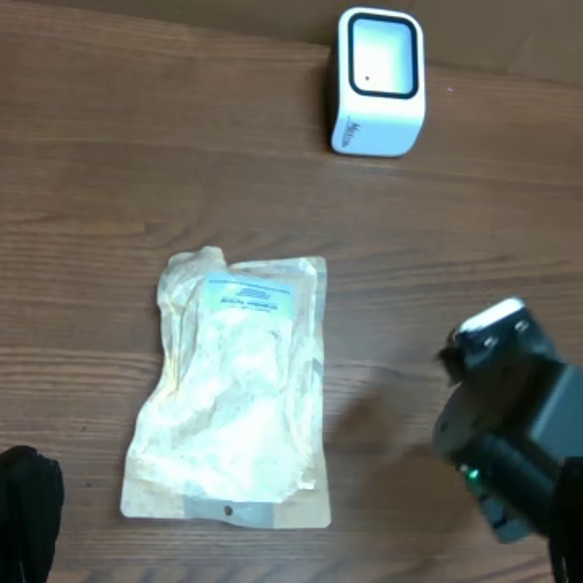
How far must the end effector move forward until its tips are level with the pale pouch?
23.3 cm
